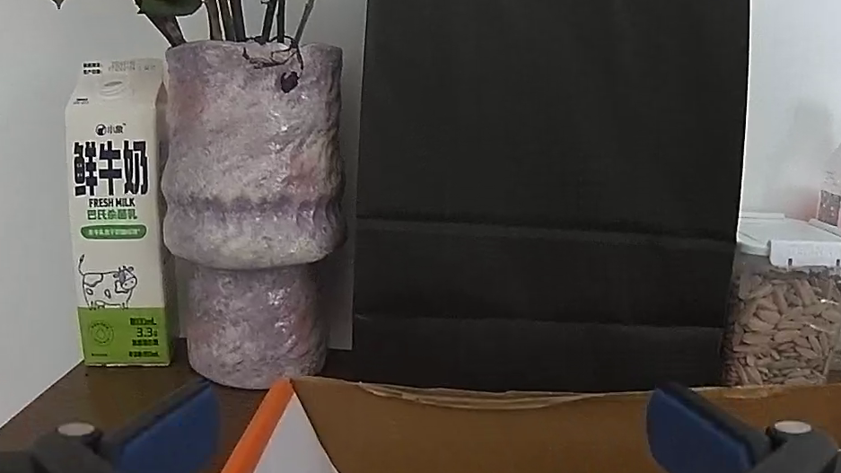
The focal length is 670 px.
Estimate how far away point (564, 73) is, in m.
0.42
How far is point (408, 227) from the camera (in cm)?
43.4
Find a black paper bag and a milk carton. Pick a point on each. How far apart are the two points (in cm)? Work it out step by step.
Black paper bag: at (547, 179), depth ≈ 42.7 cm
Milk carton: at (114, 138), depth ≈ 44.5 cm
Difference across the image ≈ 30.7 cm
Depth difference = 44.5 - 42.7 = 1.8 cm
Distance = sqrt(difference across the image^2 + depth difference^2) = sqrt(30.7^2 + 1.8^2) = 30.8 cm
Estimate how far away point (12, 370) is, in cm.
59.1
